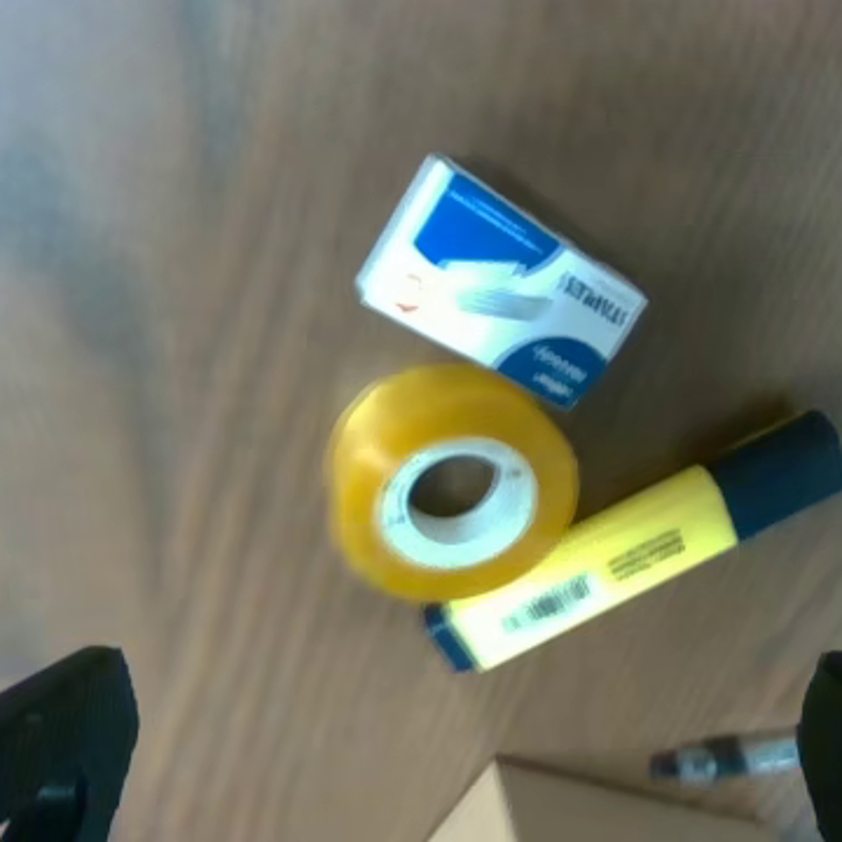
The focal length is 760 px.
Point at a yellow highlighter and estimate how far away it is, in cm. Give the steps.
Pixel: (686, 518)
Endpoints: (435, 645), (839, 443)
Size in pixels = sqrt((839 - 435)^2 + (645 - 443)^2) = 452 px
Actual size ≈ 11.4 cm
Distance = focal length * actual size / size in pixels = 760 * 11.4 / 452 = 19.2 cm
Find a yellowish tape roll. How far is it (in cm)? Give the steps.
Pixel: (443, 412)
Endpoints: (330, 482), (576, 482)
Size in pixels = 576 - 330 = 246 px
Actual size ≈ 5.5 cm
Distance = focal length * actual size / size in pixels = 760 * 5.5 / 246 = 17.0 cm
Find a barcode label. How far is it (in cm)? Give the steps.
Pixel: (574, 592)
Endpoints: (504, 628), (590, 585)
Size in pixels = sqrt((590 - 504)^2 + (628 - 585)^2) = 96 px
Actual size ≈ 2.4 cm
Distance = focal length * actual size / size in pixels = 760 * 2.4 / 96 = 19.0 cm
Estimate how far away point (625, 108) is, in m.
0.155
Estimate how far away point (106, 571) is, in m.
0.180
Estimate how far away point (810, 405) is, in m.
0.201
